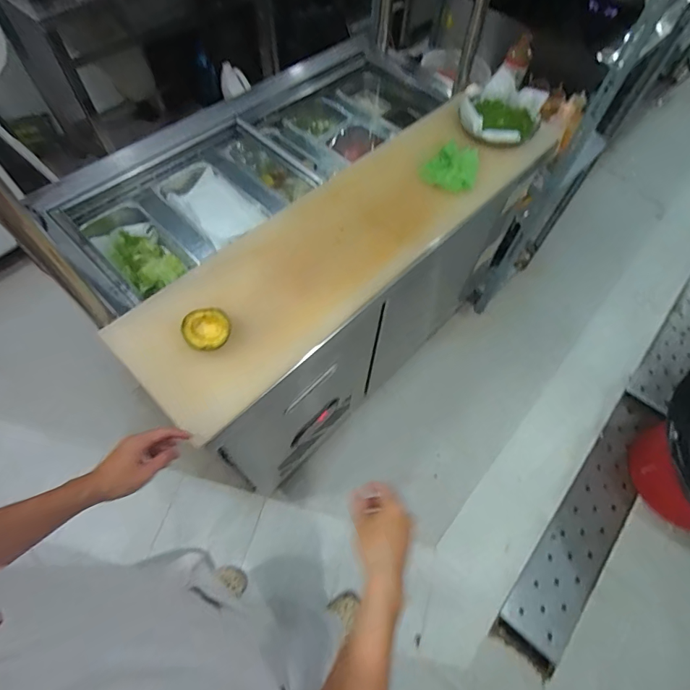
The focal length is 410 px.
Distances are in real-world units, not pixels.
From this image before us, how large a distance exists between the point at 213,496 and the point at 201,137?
1.11 m

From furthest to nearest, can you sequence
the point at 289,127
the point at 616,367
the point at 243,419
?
the point at 616,367 → the point at 289,127 → the point at 243,419

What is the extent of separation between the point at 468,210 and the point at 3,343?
1722mm

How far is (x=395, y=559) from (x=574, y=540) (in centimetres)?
121.4

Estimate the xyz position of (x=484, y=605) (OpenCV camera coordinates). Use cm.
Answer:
(43.1, 79.8, 126.5)

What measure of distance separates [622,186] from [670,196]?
0.25 meters

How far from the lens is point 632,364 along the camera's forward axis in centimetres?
170.6

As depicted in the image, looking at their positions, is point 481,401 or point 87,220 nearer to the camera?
point 87,220

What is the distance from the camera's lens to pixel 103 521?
1.28 meters

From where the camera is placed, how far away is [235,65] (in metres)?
2.15

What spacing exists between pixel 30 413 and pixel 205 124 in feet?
4.35

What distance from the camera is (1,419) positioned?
158.2cm

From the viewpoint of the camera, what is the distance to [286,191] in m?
1.15

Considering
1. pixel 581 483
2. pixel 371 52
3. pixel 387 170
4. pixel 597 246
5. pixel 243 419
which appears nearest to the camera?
pixel 243 419

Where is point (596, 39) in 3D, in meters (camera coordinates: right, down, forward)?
(1.008, -1.225, 1.609)

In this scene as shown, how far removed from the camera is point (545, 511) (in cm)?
141.5

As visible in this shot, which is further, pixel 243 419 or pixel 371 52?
pixel 371 52

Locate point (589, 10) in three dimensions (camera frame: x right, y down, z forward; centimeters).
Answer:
(93.4, -127.9, 153.4)

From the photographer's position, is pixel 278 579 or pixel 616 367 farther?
pixel 616 367

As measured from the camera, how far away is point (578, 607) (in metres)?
1.29

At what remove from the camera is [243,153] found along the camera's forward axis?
1113 mm

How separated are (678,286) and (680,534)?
1145 mm

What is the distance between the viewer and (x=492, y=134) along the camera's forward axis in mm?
990
